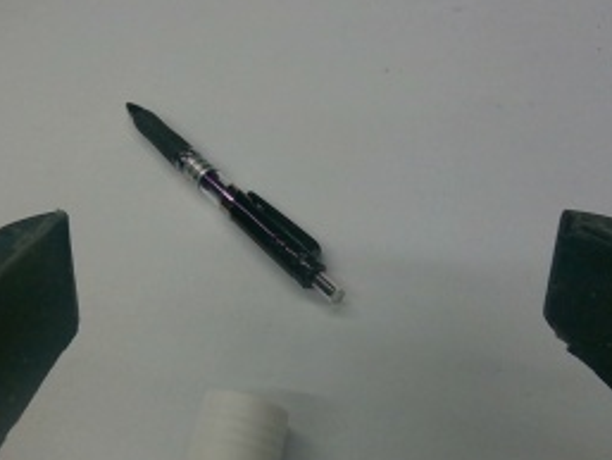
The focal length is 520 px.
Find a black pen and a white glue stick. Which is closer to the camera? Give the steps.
Black pen: pixel (241, 206), depth ≈ 19.6 cm
White glue stick: pixel (234, 442), depth ≈ 13.2 cm
Comparison: 13.2 < 19.6
Answer: white glue stick
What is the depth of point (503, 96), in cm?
20.7
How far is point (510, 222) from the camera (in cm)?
17.4
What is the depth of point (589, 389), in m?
0.139
